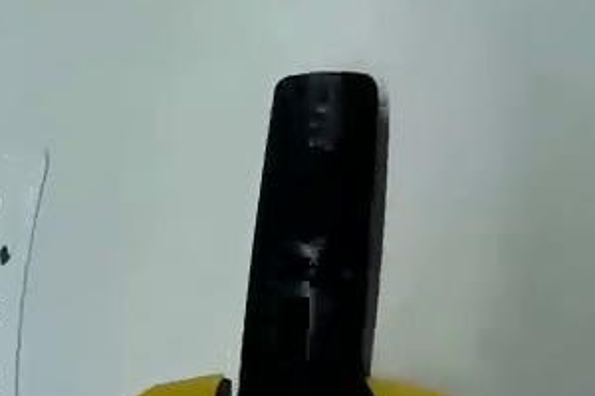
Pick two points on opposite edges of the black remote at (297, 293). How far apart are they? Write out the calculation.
Real size ≈ 3.7 cm
Edge pixels: (249, 289), (366, 300)
Size in the image = √((366 - 249)² + (300 - 289)²) = 118 px
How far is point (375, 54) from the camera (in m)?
0.164
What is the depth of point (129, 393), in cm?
15.1
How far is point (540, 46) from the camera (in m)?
0.146
